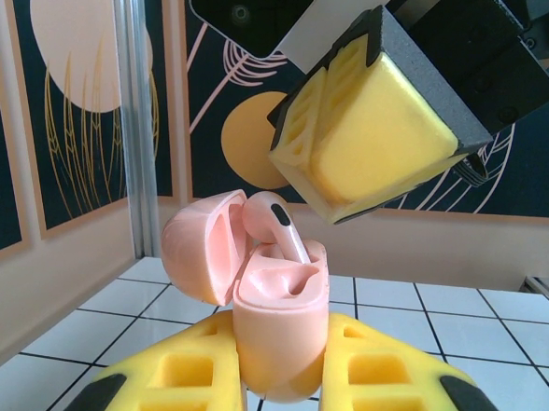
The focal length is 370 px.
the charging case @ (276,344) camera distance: 7.7 centimetres
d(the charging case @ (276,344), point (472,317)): 54.9 centimetres
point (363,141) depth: 9.2 centimetres
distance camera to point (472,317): 52.8 centimetres
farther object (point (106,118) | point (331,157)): point (106,118)
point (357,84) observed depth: 9.7 centimetres
